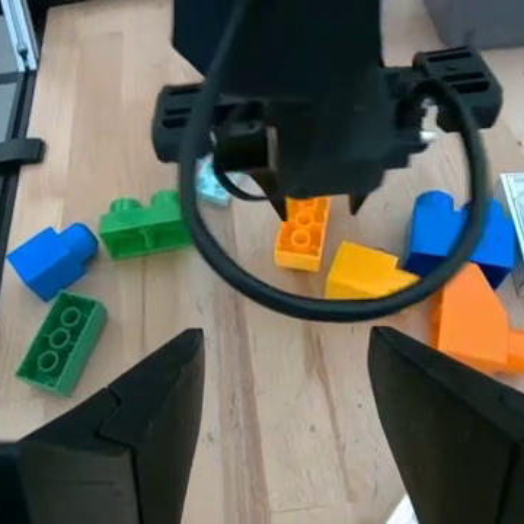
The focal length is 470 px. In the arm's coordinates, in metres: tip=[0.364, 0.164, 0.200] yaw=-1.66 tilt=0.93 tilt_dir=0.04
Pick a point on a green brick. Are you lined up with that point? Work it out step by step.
Green brick: pixel (51, 368)
Where the gripper would land if lowered vertically: (314, 473)
Error right in the picture: about -0.159 m
Error up in the picture: about 0.060 m
Picture right, in the arm's axes = (cos(yaw), sin(yaw)) = (cos(-1.66), sin(-1.66)) = (-0.089, -0.996)
Picture up, in the arm's axes = (-sin(yaw), cos(yaw)) = (0.996, -0.089)
Move = error right * picture right + error up * picture up = -0.159 * (-0.089, -0.996) + 0.060 * (0.996, -0.089) = (0.074, 0.153) m
Target = tip + move = (0.364, 0.164) + (0.074, 0.153) = (0.438, 0.317) m
Distance to move = sqrt(0.074^2 + 0.153^2) = 0.170 m
Lined up (within 0.02 m)? 0.170 >= 0.02, so no
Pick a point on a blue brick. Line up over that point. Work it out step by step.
Blue brick: pixel (48, 259)
Where the gripper would land if lowered vertically: (314, 473)
Error right in the picture: about -0.172 m
Error up in the picture: about 0.135 m
Picture right, in the arm's axes = (cos(yaw), sin(yaw)) = (cos(-1.66), sin(-1.66)) = (-0.089, -0.996)
Picture up, in the arm's axes = (-sin(yaw), cos(yaw)) = (0.996, -0.089)
Move = error right * picture right + error up * picture up = -0.172 * (-0.089, -0.996) + 0.135 * (0.996, -0.089) = (0.150, 0.159) m
Target = tip + move = (0.364, 0.164) + (0.150, 0.159) = (0.514, 0.323) m
Distance to move = sqrt(0.150^2 + 0.159^2) = 0.219 m
Lined up before moving (within 0.02 m)? 0.219 >= 0.02, so no
